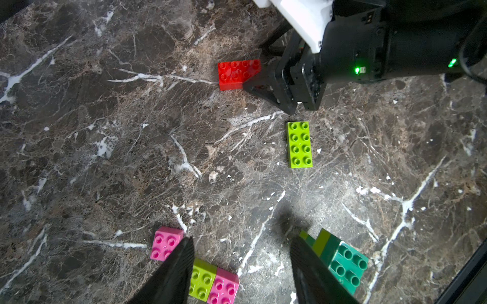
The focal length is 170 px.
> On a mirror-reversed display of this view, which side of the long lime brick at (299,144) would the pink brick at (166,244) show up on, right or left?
Right
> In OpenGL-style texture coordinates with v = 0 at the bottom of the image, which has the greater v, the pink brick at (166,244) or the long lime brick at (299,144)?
The long lime brick
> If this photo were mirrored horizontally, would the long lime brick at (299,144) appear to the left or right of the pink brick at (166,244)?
Left
